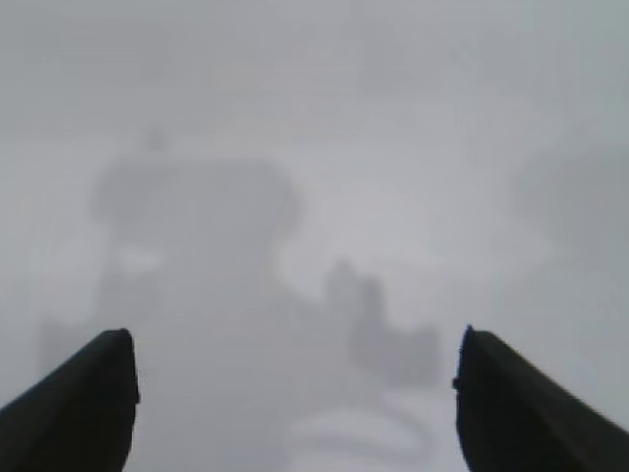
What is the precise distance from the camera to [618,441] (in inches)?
3.32

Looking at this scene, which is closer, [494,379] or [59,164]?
[494,379]

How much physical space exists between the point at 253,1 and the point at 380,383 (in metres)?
0.17

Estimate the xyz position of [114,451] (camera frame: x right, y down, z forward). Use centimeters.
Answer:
(-3.5, 3.8, 10.9)

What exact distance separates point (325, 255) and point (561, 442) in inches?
7.34

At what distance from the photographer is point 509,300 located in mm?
267

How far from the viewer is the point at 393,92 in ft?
0.88

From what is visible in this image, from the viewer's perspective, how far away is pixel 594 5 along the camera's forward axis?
10.59 inches

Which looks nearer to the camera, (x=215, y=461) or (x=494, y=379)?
(x=494, y=379)

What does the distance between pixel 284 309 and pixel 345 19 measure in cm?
12.8

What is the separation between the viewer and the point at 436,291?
26.7 cm

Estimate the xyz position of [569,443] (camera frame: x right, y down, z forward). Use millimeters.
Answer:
(34, 27, 83)

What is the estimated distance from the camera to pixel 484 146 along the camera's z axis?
0.27 metres

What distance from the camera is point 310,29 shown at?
269 mm

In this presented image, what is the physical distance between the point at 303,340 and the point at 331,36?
0.13 metres

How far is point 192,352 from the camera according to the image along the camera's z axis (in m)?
0.27

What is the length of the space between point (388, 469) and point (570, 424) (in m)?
0.19

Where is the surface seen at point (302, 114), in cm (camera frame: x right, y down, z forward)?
(-0.5, -5.3, 26.8)

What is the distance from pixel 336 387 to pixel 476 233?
0.09m

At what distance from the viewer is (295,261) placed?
26.7 centimetres

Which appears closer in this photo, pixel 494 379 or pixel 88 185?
pixel 494 379
